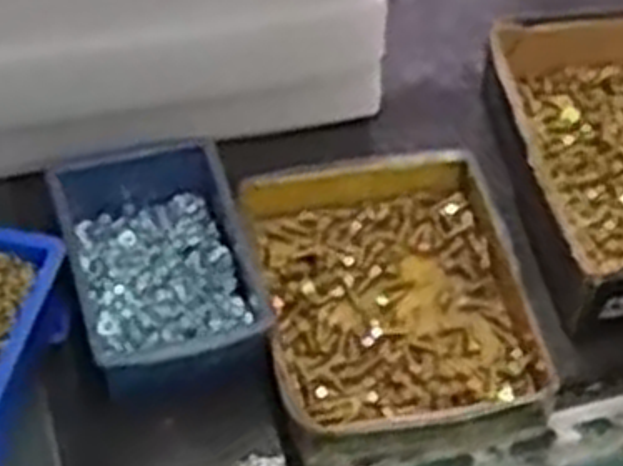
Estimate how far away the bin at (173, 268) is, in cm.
69.6
